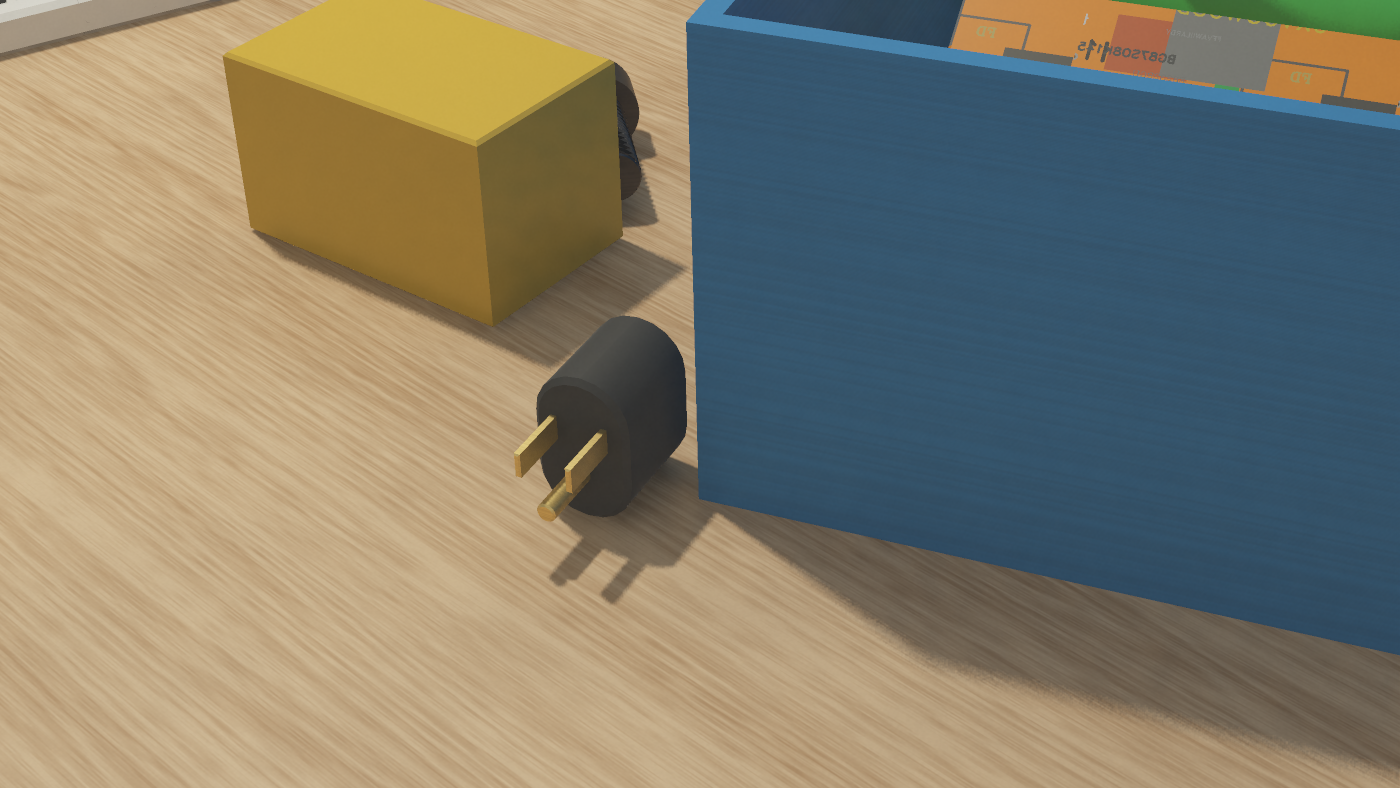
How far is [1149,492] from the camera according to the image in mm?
452

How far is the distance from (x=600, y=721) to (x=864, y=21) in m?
0.192

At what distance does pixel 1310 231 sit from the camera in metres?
0.406

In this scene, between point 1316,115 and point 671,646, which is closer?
point 1316,115

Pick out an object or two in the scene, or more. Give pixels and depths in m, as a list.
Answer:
- charger (608, 419): 0.475 m

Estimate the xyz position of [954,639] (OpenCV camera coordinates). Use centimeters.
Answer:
(5.4, 5.2, 45.9)

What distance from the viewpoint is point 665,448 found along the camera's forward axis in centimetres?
49.6

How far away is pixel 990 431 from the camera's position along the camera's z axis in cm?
45.9

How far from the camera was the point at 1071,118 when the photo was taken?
411 millimetres

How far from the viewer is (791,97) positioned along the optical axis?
43.1 centimetres

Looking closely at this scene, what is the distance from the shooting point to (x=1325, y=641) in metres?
0.456

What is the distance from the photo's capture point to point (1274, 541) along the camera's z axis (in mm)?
448

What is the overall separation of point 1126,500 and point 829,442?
0.066 meters

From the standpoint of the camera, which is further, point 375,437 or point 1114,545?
point 375,437

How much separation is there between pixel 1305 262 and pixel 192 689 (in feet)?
0.786

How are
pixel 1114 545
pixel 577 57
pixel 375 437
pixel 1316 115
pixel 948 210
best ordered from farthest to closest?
pixel 577 57, pixel 375 437, pixel 1114 545, pixel 948 210, pixel 1316 115

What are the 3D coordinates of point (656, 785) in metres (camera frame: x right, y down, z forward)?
(-0.009, 0.077, 0.426)

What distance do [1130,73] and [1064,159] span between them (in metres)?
0.081
